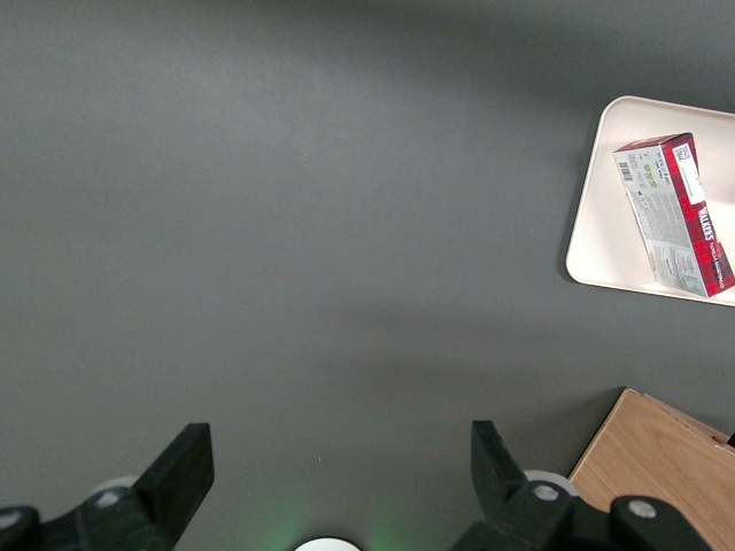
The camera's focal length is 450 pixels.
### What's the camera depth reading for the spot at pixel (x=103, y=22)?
22.8 inches

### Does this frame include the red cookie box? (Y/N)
Y

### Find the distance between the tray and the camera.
25.4 inches

